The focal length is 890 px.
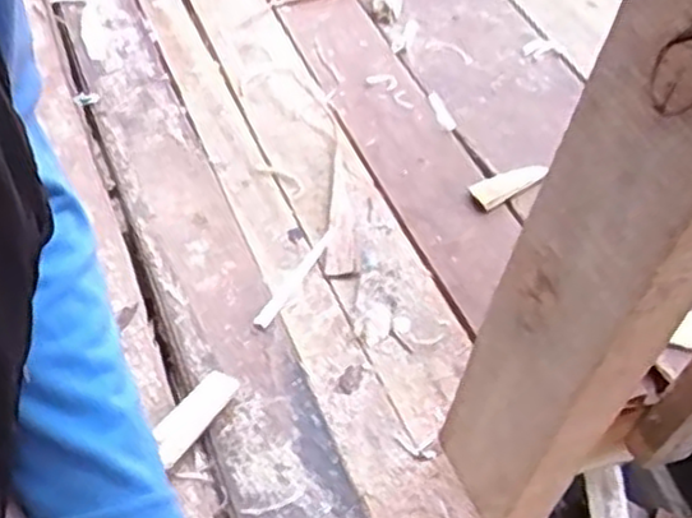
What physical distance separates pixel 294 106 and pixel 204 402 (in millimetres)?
393

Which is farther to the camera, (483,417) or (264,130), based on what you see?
(264,130)

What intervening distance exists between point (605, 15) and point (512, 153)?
0.42 metres

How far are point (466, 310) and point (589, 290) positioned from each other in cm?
29.6

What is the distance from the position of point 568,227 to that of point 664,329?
0.232 ft

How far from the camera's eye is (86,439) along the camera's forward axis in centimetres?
34.6

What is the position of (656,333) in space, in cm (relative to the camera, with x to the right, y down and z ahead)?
(15.6, 3.8, 45.5)

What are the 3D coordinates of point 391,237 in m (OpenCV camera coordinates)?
(0.040, -0.018, 0.807)

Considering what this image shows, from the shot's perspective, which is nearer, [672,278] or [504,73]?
[672,278]

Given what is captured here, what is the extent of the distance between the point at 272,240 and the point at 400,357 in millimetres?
164

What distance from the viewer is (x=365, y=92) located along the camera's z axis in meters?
0.97

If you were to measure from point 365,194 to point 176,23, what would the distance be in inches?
13.71

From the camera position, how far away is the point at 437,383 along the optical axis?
69.0 centimetres

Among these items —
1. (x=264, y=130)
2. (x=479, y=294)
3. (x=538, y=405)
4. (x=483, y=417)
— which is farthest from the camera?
(x=264, y=130)

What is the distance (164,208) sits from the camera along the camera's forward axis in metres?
0.78

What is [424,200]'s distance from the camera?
0.85 metres

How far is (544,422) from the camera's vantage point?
514 millimetres

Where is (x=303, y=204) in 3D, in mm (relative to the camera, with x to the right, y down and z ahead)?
(-40, -49, 821)

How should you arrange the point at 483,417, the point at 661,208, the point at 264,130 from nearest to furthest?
the point at 661,208 < the point at 483,417 < the point at 264,130

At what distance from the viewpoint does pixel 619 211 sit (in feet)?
1.40

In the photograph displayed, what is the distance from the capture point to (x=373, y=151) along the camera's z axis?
89.9cm

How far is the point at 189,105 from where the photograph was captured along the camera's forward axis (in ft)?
2.98
